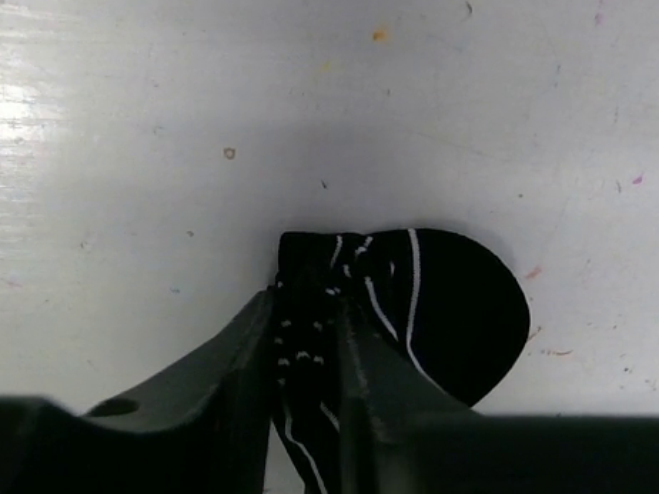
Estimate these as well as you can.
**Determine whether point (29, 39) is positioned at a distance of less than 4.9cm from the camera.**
no

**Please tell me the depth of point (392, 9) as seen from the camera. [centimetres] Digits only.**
12.3

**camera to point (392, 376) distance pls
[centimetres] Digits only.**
9.4

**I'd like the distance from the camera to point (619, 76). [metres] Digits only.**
0.148

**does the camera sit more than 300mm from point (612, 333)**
no

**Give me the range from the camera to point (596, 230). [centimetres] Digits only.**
17.5

